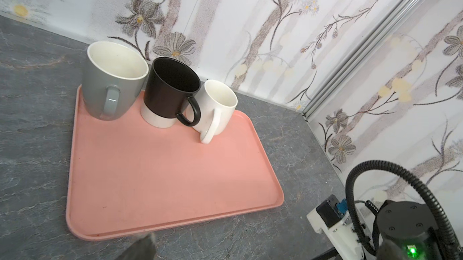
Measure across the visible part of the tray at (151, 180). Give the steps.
Physical size ~ 38.3 cm
Edge pixels: (70, 162), (275, 176)
Size in pixels = sqrt((275 - 70)**2 + (176 - 162)**2) = 205 px
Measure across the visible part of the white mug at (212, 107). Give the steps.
Physical size ~ 11.7 cm
Edge pixels: (199, 131), (225, 85)
Size in pixels = sqrt((225 - 199)**2 + (131 - 85)**2) = 53 px
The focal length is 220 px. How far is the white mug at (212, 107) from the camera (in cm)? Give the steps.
Depth = focal length * physical size / size in pixels = 220 * 11.7 / 53 = 48.6 cm
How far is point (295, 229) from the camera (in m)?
0.483
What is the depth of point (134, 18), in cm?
51.4
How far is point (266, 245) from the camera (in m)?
0.414
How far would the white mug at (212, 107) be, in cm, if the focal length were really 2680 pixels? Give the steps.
Depth = focal length * physical size / size in pixels = 2680 * 11.7 / 53 = 591.6 cm
